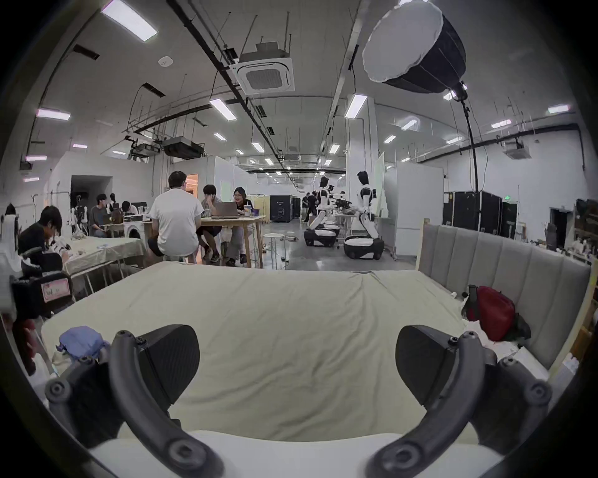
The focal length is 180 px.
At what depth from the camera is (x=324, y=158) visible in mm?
7689

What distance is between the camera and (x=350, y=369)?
37.7 cm

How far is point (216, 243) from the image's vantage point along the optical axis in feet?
8.87

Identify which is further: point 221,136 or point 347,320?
point 221,136

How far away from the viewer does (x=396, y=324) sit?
55.0 centimetres

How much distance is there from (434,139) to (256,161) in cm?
843.6

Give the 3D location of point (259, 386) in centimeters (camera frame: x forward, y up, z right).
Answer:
(32.5, -35.6, -9.6)

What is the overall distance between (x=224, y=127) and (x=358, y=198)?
6856 mm

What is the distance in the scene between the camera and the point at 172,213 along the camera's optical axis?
1.39m

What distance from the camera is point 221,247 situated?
2.78 m

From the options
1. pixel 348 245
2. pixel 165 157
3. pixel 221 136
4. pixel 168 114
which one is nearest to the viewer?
pixel 348 245

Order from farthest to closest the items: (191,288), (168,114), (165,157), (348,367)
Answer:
(165,157), (168,114), (191,288), (348,367)

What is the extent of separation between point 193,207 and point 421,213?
3429 mm

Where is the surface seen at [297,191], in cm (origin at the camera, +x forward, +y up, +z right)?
(781.9, 214.2, -6.3)

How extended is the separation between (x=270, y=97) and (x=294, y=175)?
3636mm

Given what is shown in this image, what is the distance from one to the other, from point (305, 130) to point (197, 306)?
8114 millimetres

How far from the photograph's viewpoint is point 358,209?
2770 millimetres

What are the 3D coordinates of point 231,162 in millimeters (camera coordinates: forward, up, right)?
(7478, 3599, -3191)

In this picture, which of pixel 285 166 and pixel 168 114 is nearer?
pixel 168 114

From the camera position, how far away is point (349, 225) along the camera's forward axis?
379.3cm

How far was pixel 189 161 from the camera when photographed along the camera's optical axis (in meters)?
6.14

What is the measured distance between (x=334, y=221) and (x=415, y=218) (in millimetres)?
1889

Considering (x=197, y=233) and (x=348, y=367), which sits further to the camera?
(x=197, y=233)
